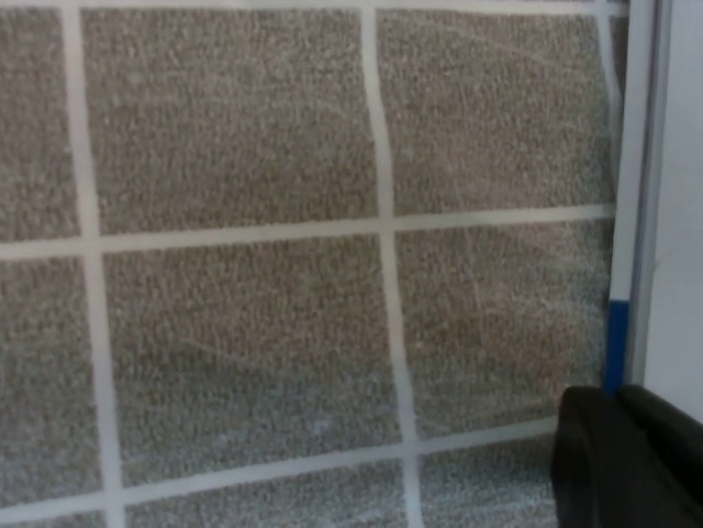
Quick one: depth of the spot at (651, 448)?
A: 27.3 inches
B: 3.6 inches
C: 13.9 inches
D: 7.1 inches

B: 3.6 inches

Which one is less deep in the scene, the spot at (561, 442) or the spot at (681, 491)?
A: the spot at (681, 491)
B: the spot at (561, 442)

A: the spot at (681, 491)

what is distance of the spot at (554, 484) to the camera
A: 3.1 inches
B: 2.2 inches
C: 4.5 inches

C: 4.5 inches

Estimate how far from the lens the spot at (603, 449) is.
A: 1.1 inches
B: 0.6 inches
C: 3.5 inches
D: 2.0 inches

C: 3.5 inches

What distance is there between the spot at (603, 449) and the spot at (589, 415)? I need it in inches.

0.4 inches

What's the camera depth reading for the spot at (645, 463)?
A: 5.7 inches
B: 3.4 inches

B: 3.4 inches

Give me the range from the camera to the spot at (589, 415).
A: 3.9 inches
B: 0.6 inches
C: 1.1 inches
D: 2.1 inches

A: 3.9 inches

